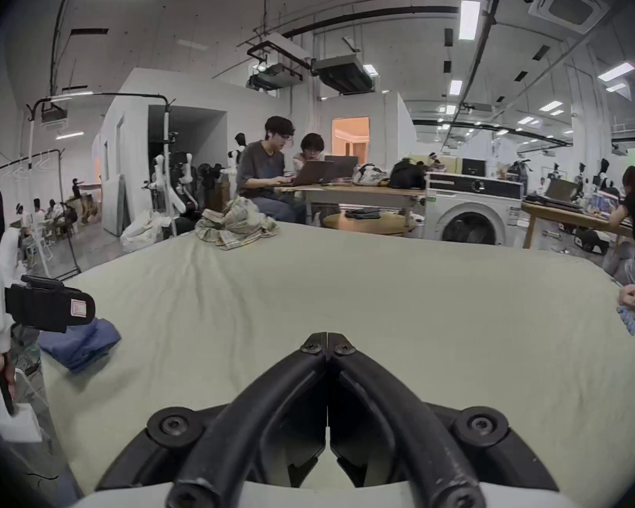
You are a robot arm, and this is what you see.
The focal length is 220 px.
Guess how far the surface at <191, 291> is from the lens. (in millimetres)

I'd say 489 mm.

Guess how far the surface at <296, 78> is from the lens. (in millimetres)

I'd say 4574 mm.

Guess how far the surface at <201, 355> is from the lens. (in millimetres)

I'd say 309 mm.

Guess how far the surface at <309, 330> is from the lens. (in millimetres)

I'd say 379 mm.

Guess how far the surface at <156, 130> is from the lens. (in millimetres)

I'd say 2982 mm.

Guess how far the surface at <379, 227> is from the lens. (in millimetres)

I'd say 1558 mm.

